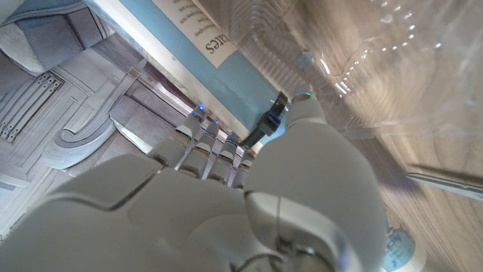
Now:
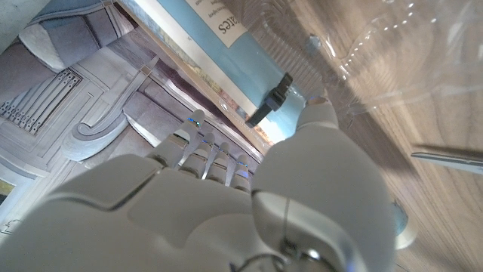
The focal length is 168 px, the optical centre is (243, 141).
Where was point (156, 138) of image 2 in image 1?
[146, 143]
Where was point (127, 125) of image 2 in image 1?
[115, 130]
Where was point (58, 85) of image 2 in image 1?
[37, 90]
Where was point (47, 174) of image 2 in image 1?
[27, 184]
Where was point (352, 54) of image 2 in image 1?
[347, 72]
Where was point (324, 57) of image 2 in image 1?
[318, 73]
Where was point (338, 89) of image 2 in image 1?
[333, 107]
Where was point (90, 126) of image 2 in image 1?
[74, 132]
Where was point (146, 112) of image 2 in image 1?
[134, 117]
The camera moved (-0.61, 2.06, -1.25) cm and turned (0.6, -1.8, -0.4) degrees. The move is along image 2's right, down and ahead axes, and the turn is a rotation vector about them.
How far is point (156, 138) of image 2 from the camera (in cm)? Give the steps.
In image 1: (146, 143)
Lens distortion: small
With the camera's turn undone = (146, 143) rotated by (-0.6, 1.8, 0.4) degrees = (153, 144)
Shift in y = 144 − 138 = 6 px, too small to triangulate
Depth ≈ 59.2 cm
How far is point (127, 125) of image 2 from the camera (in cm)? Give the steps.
In image 1: (115, 130)
Lens distortion: small
With the camera's turn undone = (115, 130) rotated by (-0.6, 1.8, 0.4) degrees = (123, 131)
Shift in y = 131 − 125 = 6 px, too small to triangulate
Depth ≈ 54.7 cm
